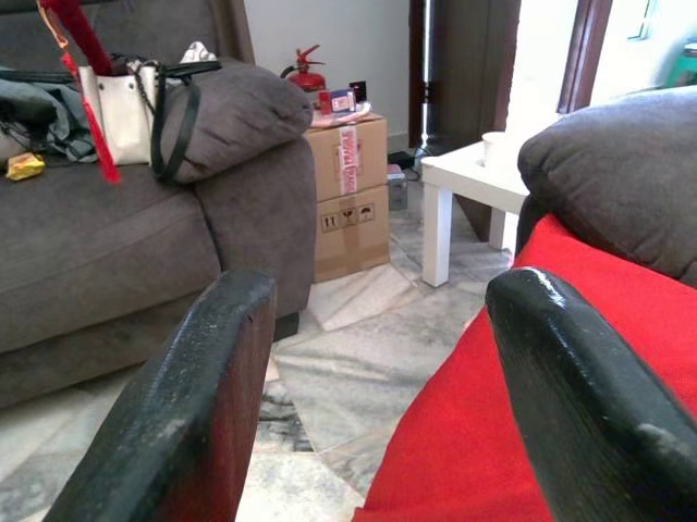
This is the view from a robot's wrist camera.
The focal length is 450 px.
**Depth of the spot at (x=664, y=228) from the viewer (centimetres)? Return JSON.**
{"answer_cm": 39.4}

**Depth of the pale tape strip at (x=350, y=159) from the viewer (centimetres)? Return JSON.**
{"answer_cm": 105.9}

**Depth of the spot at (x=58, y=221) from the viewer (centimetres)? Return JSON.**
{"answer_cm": 69.3}

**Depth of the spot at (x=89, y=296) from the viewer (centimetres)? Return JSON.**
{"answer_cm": 72.9}

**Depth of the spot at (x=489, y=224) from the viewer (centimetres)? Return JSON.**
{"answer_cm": 128.3}

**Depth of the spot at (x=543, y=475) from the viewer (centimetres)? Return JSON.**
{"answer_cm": 7.8}

